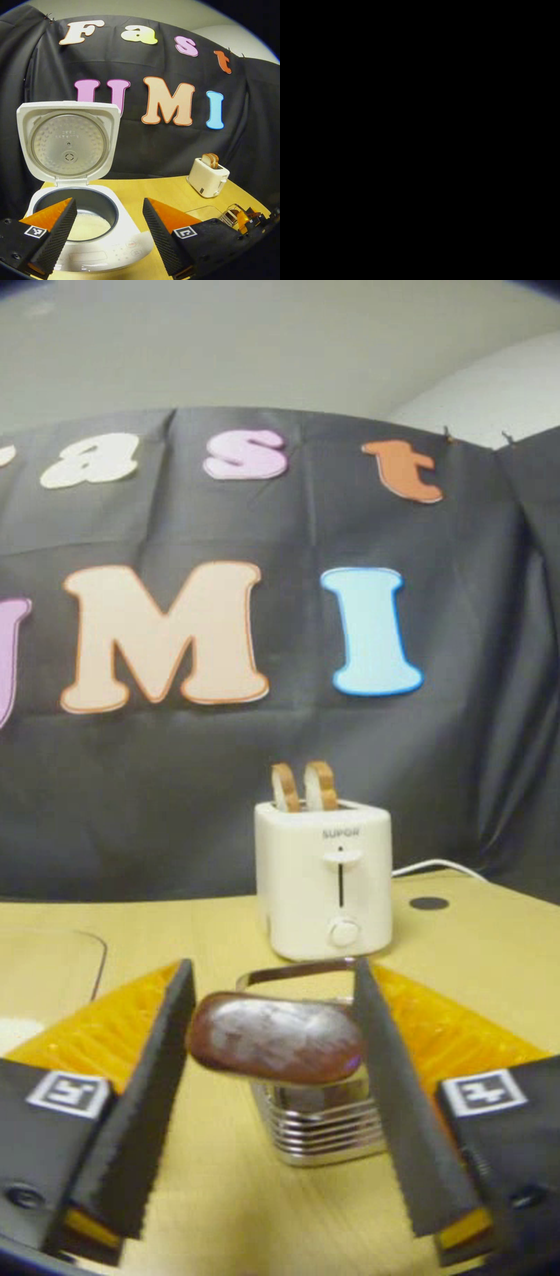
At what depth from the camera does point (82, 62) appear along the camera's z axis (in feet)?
1.814

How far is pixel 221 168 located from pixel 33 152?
710 millimetres

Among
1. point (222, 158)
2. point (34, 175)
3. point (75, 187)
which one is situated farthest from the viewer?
point (222, 158)

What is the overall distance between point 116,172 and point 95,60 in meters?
0.748

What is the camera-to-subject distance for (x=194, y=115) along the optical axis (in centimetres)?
74.0

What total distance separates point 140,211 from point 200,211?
25.7 centimetres

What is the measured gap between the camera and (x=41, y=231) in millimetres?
47

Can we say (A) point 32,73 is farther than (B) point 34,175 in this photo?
Yes

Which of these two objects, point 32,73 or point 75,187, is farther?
point 32,73

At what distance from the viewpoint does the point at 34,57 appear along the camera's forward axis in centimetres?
40.3

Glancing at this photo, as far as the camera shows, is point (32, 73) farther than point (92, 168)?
Yes

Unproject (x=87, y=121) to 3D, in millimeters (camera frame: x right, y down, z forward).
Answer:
(-110, -45, 258)

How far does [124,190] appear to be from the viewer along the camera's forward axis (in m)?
0.563

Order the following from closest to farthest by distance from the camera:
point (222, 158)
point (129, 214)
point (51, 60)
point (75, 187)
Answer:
point (75, 187) → point (129, 214) → point (51, 60) → point (222, 158)

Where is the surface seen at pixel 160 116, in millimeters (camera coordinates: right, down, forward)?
(118, -141, 705)

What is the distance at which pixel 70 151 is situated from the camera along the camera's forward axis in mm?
274

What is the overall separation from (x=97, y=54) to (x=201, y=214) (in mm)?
1003

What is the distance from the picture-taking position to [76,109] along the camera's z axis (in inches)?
9.25

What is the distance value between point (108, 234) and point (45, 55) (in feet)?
3.055

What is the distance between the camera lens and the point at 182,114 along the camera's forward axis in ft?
2.366

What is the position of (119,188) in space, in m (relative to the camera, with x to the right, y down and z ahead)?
(-0.090, 0.260, 0.570)

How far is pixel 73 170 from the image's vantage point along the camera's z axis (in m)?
0.296

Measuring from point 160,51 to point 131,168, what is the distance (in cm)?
82.2
